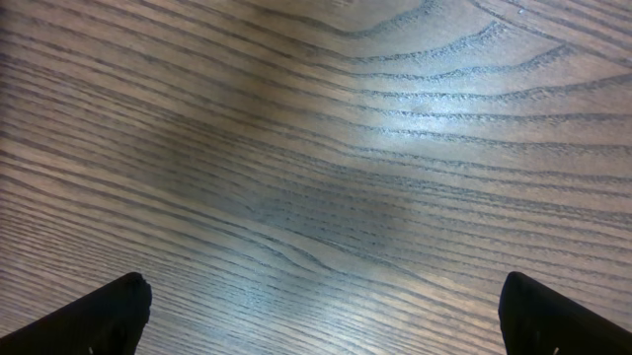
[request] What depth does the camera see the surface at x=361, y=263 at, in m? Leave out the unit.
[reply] 0.166
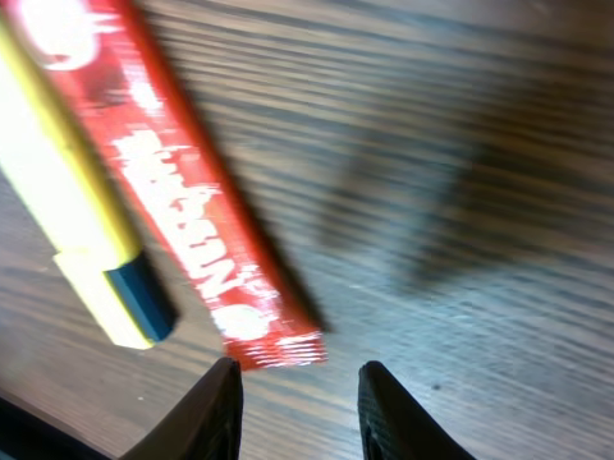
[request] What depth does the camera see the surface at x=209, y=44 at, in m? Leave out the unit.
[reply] 0.086
